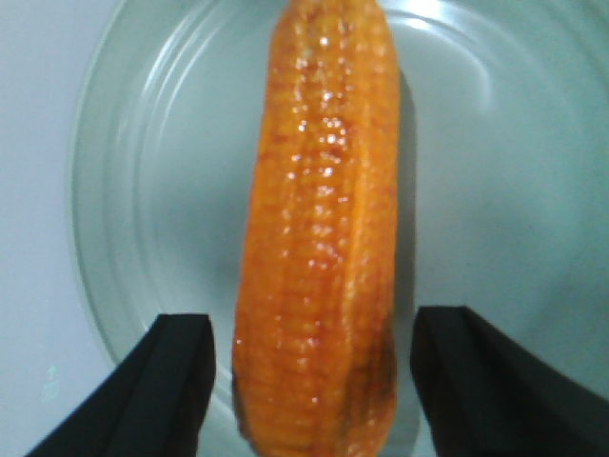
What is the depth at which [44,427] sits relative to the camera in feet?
0.712

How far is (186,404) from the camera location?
85 mm

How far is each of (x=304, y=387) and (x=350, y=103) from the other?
2.80 inches

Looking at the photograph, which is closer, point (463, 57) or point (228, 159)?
point (463, 57)

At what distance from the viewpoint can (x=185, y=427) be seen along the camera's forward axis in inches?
3.28

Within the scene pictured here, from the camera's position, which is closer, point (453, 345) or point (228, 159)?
point (453, 345)

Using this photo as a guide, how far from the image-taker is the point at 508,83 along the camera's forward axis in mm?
135

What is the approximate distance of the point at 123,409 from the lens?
76 millimetres

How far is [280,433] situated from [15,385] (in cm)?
17.1

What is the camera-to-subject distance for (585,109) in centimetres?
12.7

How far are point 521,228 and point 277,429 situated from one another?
8.6cm

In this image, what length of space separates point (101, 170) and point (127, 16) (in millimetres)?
55

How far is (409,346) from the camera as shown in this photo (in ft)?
0.477

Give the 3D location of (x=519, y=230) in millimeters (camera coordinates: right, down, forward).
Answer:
(62, 4, 134)

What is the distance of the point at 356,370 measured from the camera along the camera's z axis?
11.5cm

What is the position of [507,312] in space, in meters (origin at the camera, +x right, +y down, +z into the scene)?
(0.059, 0.027, 0.135)

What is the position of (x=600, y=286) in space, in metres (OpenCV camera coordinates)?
(0.079, 0.018, 0.124)

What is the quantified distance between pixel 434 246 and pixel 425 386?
0.055 metres

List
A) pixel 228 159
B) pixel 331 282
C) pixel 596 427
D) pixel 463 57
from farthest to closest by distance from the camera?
pixel 228 159, pixel 463 57, pixel 331 282, pixel 596 427

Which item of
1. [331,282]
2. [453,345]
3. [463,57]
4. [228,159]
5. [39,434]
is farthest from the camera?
[39,434]

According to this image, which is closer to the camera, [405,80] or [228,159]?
[405,80]

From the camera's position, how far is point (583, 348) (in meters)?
0.125
